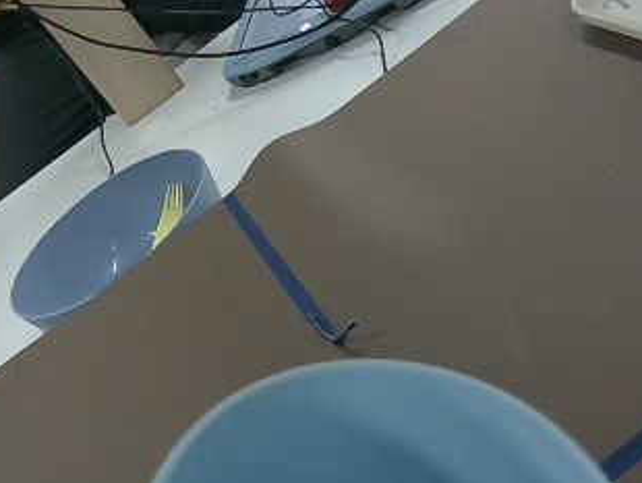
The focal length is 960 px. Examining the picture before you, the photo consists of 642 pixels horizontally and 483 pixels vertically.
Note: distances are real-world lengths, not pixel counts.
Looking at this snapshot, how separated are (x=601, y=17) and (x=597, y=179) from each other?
0.135 metres

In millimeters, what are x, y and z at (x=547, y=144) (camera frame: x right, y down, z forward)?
(123, -53, 523)

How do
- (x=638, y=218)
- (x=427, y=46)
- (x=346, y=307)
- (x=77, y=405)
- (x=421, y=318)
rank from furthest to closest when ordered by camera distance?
(x=427, y=46), (x=77, y=405), (x=346, y=307), (x=421, y=318), (x=638, y=218)

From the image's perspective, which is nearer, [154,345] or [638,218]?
[638,218]

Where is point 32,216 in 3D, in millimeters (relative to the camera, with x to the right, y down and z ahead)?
(-363, -31, 1205)

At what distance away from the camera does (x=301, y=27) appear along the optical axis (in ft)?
3.534

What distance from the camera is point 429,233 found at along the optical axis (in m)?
0.521

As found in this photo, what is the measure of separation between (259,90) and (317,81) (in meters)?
0.104

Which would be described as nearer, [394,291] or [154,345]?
[394,291]

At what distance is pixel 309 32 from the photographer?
106.3 cm

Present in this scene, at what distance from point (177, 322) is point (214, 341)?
49 mm

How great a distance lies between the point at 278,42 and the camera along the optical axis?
3.489 ft

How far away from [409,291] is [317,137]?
0.216 meters

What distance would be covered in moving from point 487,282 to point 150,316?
24.8 centimetres

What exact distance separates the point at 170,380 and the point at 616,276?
0.260 m

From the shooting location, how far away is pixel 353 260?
1.774ft

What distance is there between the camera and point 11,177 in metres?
1.402

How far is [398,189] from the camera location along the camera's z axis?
1.872ft

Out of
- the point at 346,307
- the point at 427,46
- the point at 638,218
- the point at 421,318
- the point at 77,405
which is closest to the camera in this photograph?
the point at 638,218

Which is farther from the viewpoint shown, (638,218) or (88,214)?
(88,214)

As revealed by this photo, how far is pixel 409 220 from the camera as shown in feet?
1.775

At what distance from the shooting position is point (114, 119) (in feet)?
4.295

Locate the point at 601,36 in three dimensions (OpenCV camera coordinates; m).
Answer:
(0.167, -0.122, 0.573)
